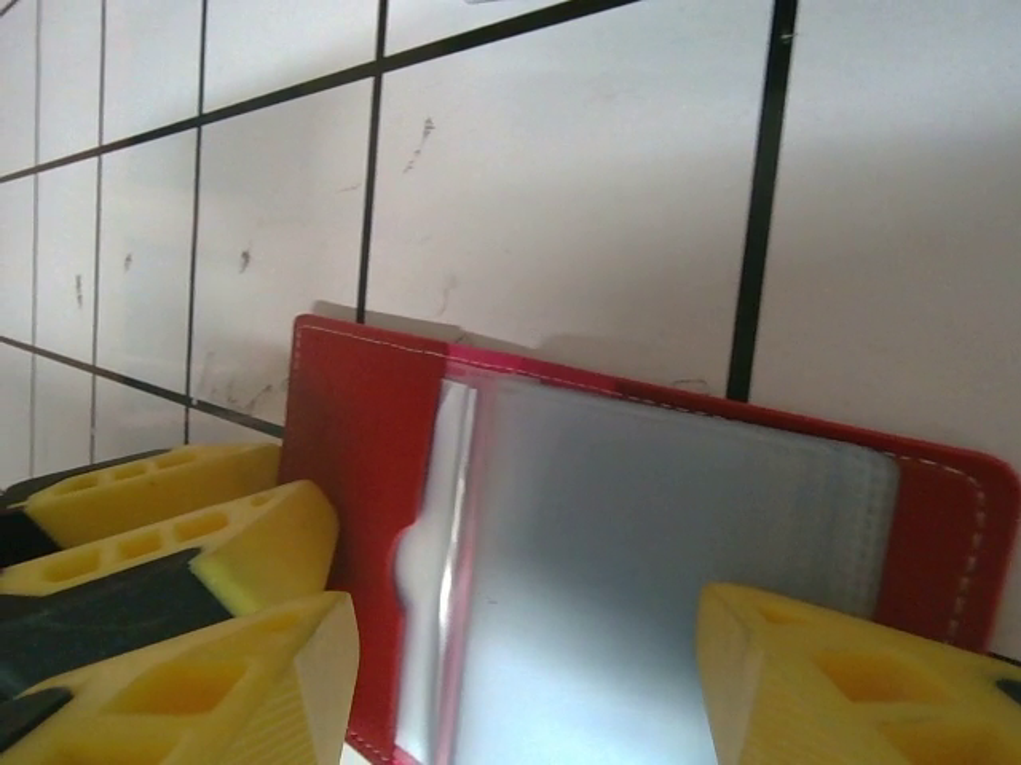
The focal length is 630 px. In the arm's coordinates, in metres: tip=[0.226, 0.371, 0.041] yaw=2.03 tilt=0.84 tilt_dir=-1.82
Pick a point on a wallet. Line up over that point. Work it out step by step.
Wallet: pixel (540, 513)
Where the gripper would land: (614, 584)
Gap right in the picture ≈ -0.016 m
Gap up in the picture ≈ 0.011 m
Picture right, in the arm's axes = (cos(yaw), sin(yaw)) = (cos(2.03), sin(2.03)) = (-0.443, 0.896)
Picture up, in the arm's axes = (-sin(yaw), cos(yaw)) = (-0.896, -0.443)
Move = gap right × picture right + gap up × picture up = -0.016 × (-0.443, 0.896) + 0.011 × (-0.896, -0.443) = (-0.003, -0.019) m
New position = tip + move = (0.226, 0.371) + (-0.003, -0.019) = (0.223, 0.352) m
Length of the move = √((-0.003)² + (-0.019)²) = 0.019 m
Already lined up (within 0.02 m)? 0.019 < 0.02, so yes
